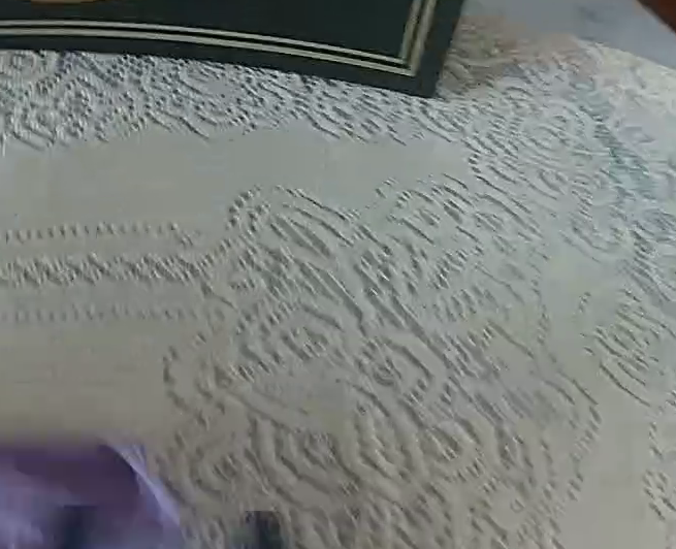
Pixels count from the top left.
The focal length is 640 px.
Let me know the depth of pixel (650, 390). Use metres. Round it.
Its depth is about 0.23 m.

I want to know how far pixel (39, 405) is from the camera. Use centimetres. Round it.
Roughly 18 cm from the viewpoint.

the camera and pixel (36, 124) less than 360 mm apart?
Yes.

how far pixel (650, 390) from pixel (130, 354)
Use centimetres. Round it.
They're about 20 cm apart.

